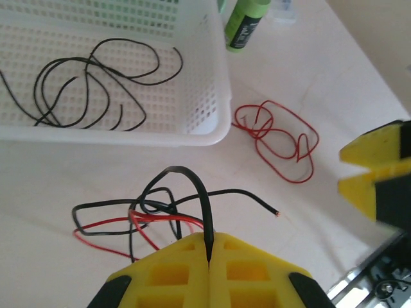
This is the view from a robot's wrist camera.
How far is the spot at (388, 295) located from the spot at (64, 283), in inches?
18.1 in
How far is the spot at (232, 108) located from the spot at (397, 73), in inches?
19.0 in
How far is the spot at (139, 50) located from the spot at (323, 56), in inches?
15.8 in
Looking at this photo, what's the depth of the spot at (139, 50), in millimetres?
411 mm
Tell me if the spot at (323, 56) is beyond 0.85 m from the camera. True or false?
false
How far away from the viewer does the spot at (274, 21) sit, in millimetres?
544 mm
